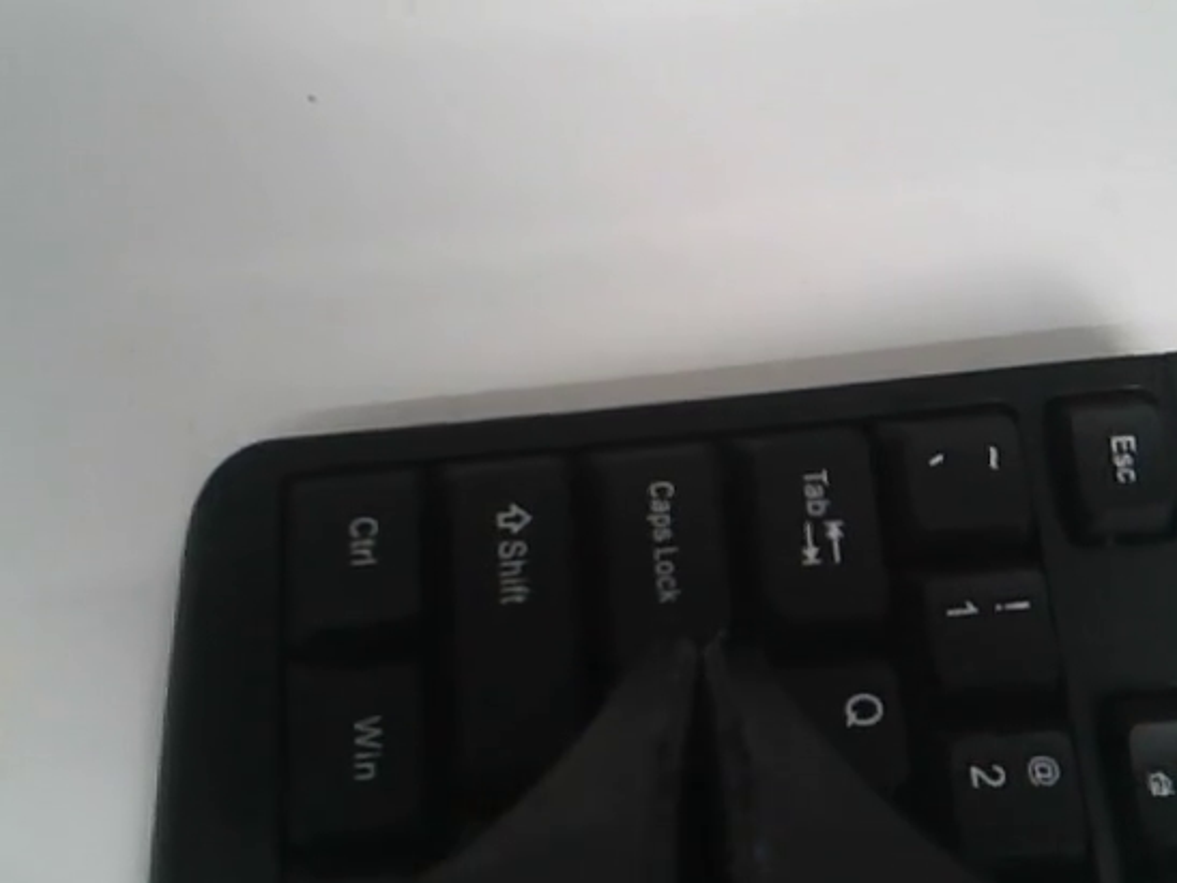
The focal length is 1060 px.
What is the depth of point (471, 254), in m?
0.161
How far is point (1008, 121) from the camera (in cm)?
16.5
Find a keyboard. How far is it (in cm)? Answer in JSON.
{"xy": [1014, 578], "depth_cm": 12.8}
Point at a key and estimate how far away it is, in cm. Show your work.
Position in the image: (351, 525)
Edge pixels: (351, 478), (354, 631)
Size in the image = √((354 − 351)² + (631 − 478)²) = 153 px
Real size ≈ 1.9 cm
Distance = focal length × real size ÷ size in the image = 1060 × 1.9 ÷ 153 = 13.2 cm
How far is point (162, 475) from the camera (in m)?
0.154
